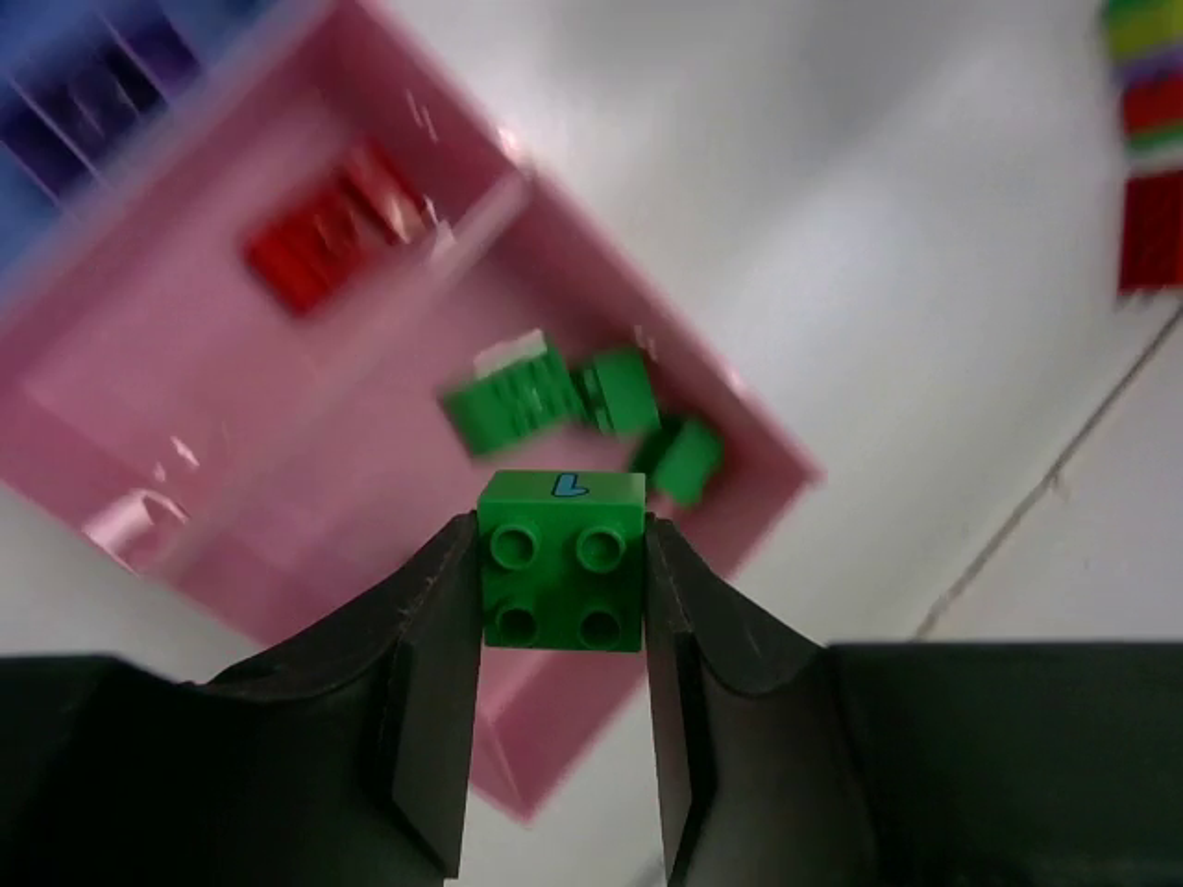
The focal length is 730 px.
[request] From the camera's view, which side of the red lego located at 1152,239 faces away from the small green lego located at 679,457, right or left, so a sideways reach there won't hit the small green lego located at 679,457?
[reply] right
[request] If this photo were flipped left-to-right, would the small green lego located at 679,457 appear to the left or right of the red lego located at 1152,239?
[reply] right
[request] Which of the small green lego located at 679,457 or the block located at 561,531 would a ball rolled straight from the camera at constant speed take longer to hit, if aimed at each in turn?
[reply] the small green lego
